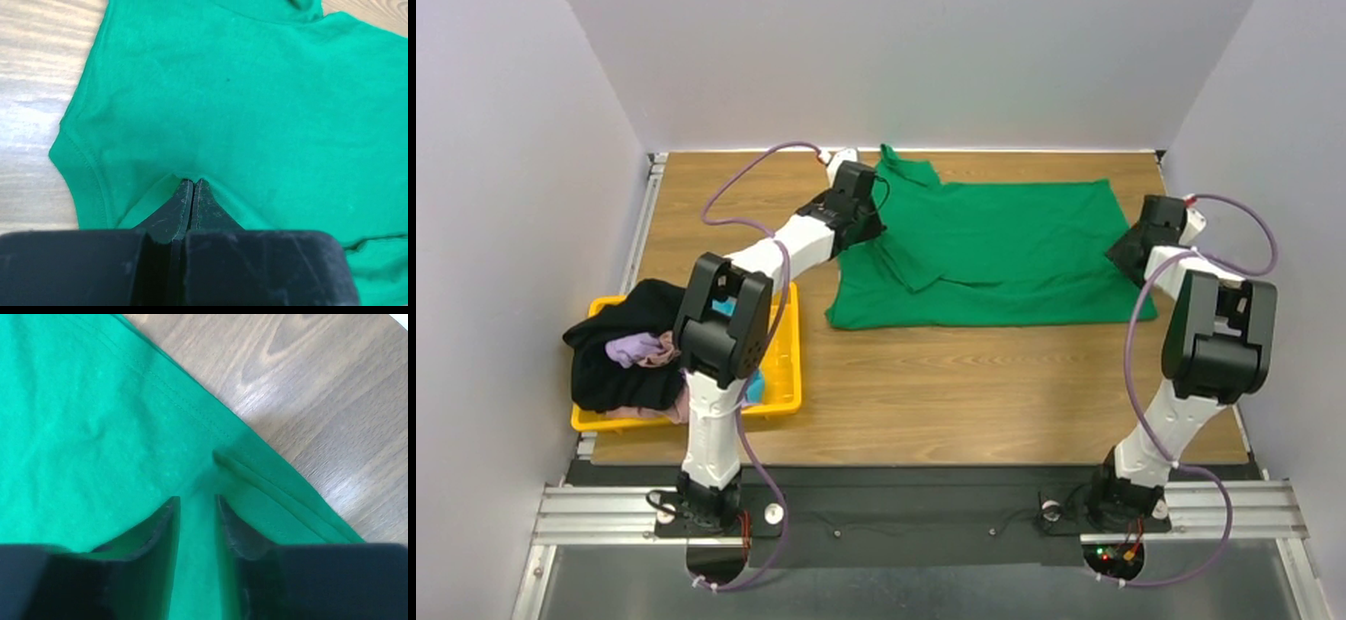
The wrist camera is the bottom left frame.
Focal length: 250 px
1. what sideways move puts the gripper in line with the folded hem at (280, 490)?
54 millimeters right
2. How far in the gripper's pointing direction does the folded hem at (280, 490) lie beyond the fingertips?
around 14 millimeters
